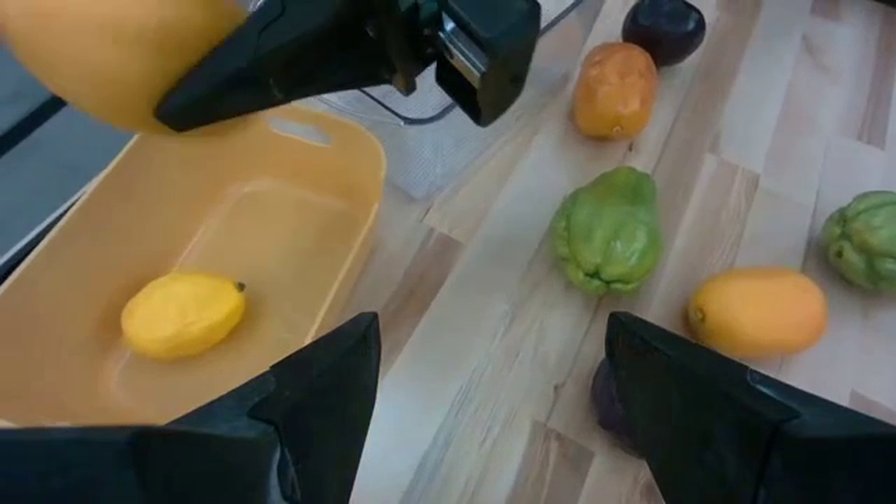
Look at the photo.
how wide the green squash at pixel (605, 228) is? Measure in millimeters. A rough figure will do. Number only. 62
the depth at the green squash at pixel (605, 228)? Measure in millimeters. A rough figure will do. Number only. 270
Distance, the yellow fruit at pixel (182, 314) to the green squash at pixel (605, 228)? Measure in millimeters. A rough figure will do. Number only. 245
How far does the camera sit from the yellow fruit at pixel (182, 314)? Measure in millimeters. A rough figure will do. Number only. 247
